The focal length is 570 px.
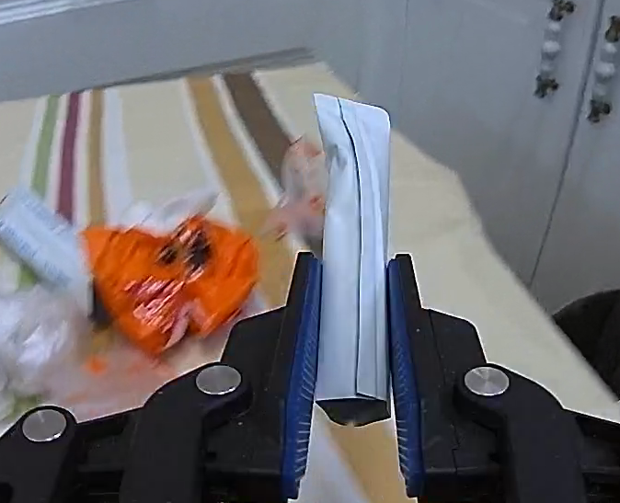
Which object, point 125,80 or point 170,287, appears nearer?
point 170,287

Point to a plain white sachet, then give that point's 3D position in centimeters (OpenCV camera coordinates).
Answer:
(351, 247), at (0.9, -0.1, 12.5)

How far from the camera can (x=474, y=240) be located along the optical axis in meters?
0.311

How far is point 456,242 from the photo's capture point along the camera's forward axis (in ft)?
1.022

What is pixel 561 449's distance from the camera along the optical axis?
0.217ft

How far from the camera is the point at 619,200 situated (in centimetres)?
55.2

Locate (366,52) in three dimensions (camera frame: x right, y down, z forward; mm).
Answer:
(90, -317, 868)

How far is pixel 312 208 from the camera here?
0.941 feet

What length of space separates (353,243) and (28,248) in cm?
21.3

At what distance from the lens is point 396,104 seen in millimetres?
879

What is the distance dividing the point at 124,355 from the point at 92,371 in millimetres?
16

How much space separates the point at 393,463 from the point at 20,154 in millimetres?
332

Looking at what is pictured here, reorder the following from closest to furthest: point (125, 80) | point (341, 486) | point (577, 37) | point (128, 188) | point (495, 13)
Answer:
point (341, 486), point (128, 188), point (577, 37), point (495, 13), point (125, 80)

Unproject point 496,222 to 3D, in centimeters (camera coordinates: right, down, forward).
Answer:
(25.6, -3.4, 75.7)

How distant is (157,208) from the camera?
27.9cm

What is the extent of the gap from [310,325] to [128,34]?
680 millimetres

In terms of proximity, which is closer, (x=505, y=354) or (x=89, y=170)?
(x=505, y=354)

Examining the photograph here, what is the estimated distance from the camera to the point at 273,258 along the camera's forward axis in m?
0.304
